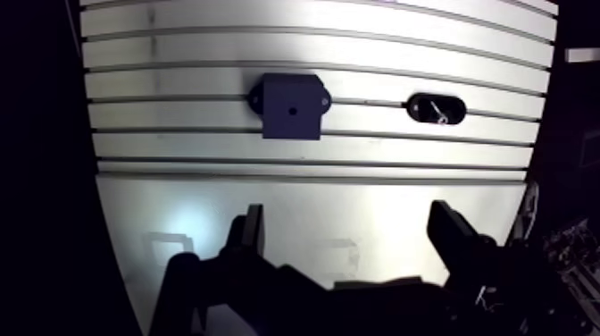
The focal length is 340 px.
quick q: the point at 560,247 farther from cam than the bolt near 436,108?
Yes

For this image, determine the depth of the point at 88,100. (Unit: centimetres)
Estimated at 47.6 cm.

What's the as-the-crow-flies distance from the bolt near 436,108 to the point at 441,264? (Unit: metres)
About 0.329 m, straight-line.

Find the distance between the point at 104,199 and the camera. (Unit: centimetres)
It's 53.2 cm away.

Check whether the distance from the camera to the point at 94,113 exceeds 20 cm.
Yes

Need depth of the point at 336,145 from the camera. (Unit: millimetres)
About 521 mm from the camera.

